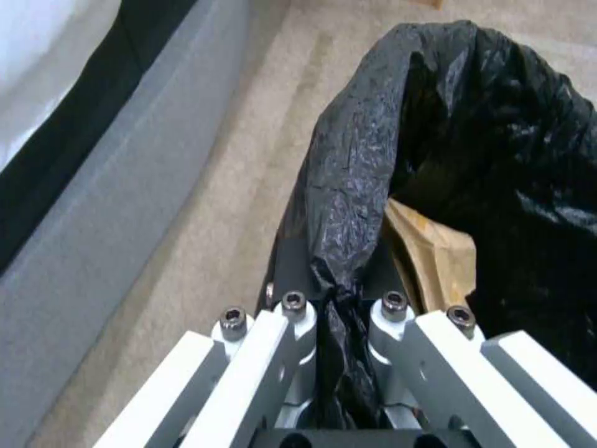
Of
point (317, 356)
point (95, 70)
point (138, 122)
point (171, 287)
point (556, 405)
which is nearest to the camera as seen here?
point (556, 405)

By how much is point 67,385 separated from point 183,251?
0.223 metres

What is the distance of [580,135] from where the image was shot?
0.166 m

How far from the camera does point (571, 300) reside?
198 mm

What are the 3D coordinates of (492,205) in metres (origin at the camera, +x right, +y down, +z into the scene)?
(0.128, -0.011, 0.202)

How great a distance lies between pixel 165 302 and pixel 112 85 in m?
0.260

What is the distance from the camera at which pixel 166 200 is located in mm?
542

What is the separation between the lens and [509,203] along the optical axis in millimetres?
197

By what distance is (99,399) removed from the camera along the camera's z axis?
44.4 cm

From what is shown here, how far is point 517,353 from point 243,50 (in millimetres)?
814

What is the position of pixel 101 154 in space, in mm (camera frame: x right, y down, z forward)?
(-266, -73, 405)

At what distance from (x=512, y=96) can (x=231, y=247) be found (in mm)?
467

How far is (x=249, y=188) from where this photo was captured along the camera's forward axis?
24.08 inches

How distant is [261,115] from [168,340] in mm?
414

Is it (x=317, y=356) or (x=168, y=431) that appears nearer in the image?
(x=168, y=431)

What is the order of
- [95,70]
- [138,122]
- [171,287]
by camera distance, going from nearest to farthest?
1. [95,70]
2. [138,122]
3. [171,287]

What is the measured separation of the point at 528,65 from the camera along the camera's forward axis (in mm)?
152

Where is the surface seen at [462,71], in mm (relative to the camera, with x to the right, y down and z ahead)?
(76, -55, 143)

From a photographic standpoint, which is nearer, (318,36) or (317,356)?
(317,356)

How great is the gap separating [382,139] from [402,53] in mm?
35

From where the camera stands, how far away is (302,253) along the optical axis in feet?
0.355

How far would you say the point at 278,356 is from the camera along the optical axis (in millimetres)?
79

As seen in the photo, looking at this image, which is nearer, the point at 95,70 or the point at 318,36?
the point at 95,70
